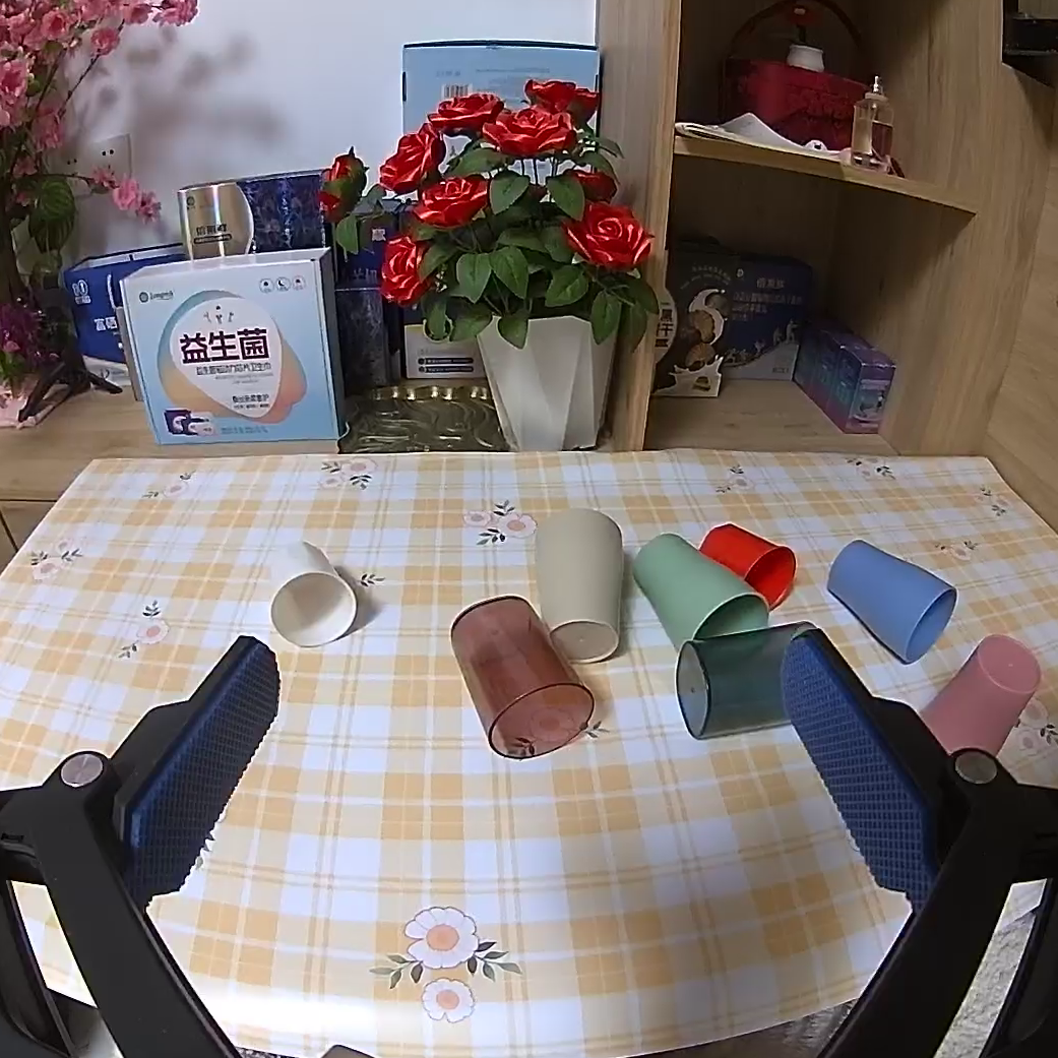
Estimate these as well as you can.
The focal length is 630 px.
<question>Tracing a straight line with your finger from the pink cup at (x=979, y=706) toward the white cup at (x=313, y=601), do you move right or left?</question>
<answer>left</answer>
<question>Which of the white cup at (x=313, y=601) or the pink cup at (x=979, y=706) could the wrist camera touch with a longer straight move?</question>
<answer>the white cup</answer>
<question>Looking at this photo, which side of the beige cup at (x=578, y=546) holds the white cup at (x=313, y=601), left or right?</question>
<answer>left</answer>
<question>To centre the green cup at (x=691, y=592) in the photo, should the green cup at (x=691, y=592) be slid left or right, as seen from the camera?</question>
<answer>left</answer>
